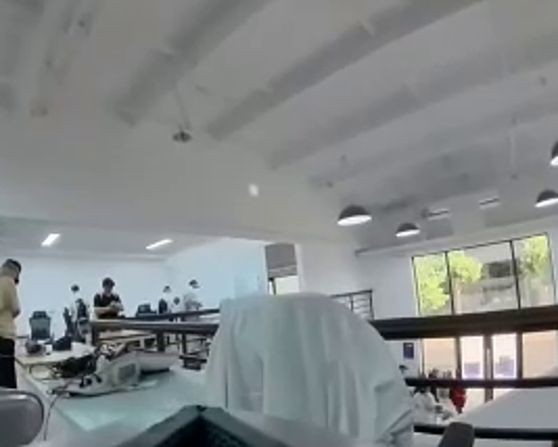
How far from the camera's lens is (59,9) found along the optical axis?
2.029 meters

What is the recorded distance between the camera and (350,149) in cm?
564.6

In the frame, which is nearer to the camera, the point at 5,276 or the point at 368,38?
the point at 5,276

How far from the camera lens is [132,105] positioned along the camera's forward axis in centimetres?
374.9

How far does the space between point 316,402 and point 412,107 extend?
4936mm

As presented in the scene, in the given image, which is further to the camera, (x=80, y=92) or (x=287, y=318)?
(x=80, y=92)

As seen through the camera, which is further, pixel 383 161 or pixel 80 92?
pixel 383 161

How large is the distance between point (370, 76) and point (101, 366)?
4.439m

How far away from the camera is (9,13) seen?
191.5 cm

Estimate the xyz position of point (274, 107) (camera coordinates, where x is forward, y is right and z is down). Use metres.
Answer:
(4.384, -0.024, -1.613)

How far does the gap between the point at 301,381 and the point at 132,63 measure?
3672mm

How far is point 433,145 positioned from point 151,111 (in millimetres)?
4662

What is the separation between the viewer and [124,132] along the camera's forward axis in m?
4.050

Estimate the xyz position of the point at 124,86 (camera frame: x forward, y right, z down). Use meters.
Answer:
(3.401, -1.782, -1.712)

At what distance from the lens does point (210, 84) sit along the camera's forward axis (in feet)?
12.788

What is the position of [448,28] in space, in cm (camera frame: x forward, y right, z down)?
(332.4, 199.9, -221.8)

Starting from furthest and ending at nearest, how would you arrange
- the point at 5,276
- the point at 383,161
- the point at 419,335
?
the point at 383,161, the point at 5,276, the point at 419,335

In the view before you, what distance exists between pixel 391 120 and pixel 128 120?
381.7cm

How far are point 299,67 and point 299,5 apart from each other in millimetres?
1007

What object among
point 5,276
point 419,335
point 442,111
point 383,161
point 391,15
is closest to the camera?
point 419,335

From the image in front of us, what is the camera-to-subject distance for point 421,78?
4.210 metres

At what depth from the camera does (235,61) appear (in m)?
3.590

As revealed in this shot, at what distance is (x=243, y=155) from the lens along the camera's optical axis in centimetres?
545.1
